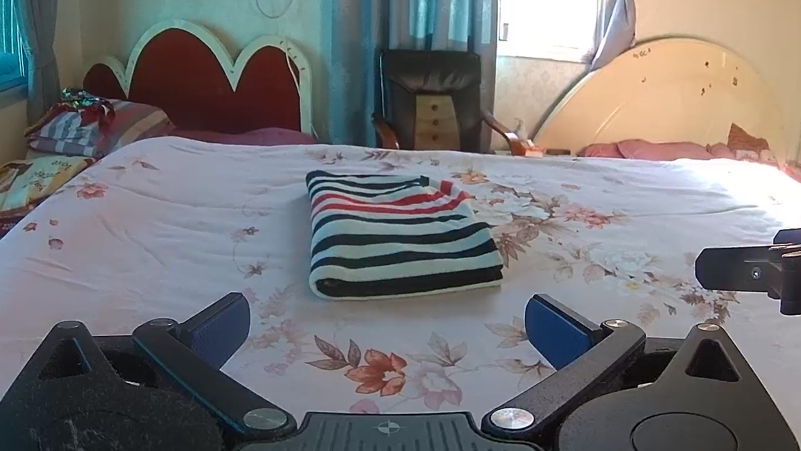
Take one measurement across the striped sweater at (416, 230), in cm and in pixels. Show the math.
Physical size ≈ 21.3 cm
Opposite edges: (312, 235), (489, 228)
Size in the image = √((489 - 312)² + (235 - 228)²) = 177 px
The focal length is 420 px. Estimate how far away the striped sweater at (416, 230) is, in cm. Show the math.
Distance = focal length · physical size / size in the image = 420 · 21.3 / 177 = 50.5 cm
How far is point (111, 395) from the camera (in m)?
0.059
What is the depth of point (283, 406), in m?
0.308
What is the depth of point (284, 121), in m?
2.046
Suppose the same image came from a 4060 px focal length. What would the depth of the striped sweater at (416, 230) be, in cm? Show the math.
Distance = focal length · physical size / size in the image = 4060 · 21.3 / 177 = 488.6 cm
